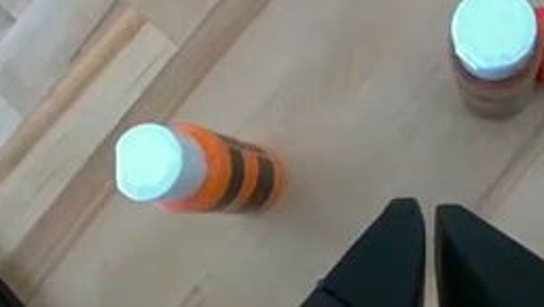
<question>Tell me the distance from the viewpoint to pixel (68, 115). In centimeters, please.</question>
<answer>Close to 37.4 cm.</answer>
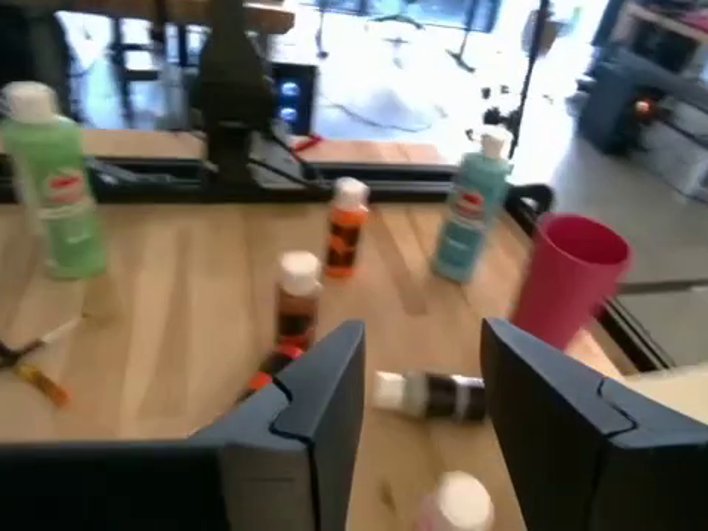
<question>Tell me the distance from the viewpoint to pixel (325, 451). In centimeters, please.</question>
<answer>Close to 6.7 cm.</answer>
